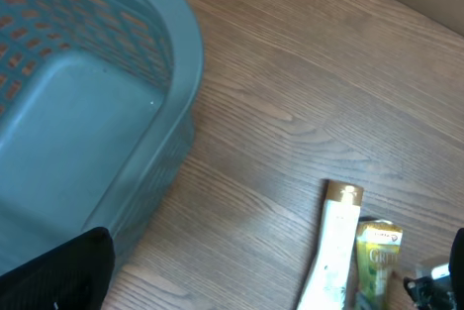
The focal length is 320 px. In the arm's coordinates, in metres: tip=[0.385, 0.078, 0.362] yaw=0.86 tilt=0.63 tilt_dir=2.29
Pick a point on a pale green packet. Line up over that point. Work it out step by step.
Pale green packet: at (379, 234)
Where the gripper would land: (249, 199)
Error right in the image ~ 0.172 m
Error up in the image ~ -0.043 m
Image right, in the arm's axes = (cos(yaw), sin(yaw)) = (cos(0.86), sin(0.86)) = (0.652, 0.758)
Image up, in the arm's axes = (-sin(yaw), cos(yaw)) = (-0.758, 0.652)
Move = error right * image right + error up * image up = 0.172 * (0.652, 0.758) + (-0.043) * (-0.758, 0.652) = (0.145, 0.102) m
New position = tip + move = (0.385, 0.078) + (0.145, 0.102) = (0.530, 0.180) m
Length of the move = sqrt(0.145**2 + 0.102**2) = 0.177 m
Lined up before moving (within 0.02 m)? 0.177 >= 0.02, so no
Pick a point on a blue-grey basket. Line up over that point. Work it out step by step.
Blue-grey basket: at (41, 18)
Where the gripper would land: (249, 199)
Error right in the image ~ -0.247 m
Error up in the image ~ 0.207 m
Image right, in the arm's axes = (cos(yaw), sin(yaw)) = (cos(0.86), sin(0.86)) = (0.652, 0.758)
Image up, in the arm's axes = (-sin(yaw), cos(yaw)) = (-0.758, 0.652)
Move = error right * image right + error up * image up = -0.247 * (0.652, 0.758) + 0.207 * (-0.758, 0.652) = (-0.318, -0.052) m
New position = tip + move = (0.385, 0.078) + (-0.318, -0.052) = (0.067, 0.026) m
Length of the move = sqrt((-0.318)**2 + (-0.052)**2) = 0.322 m
Lined up before moving (within 0.02 m)? 0.322 >= 0.02, so no
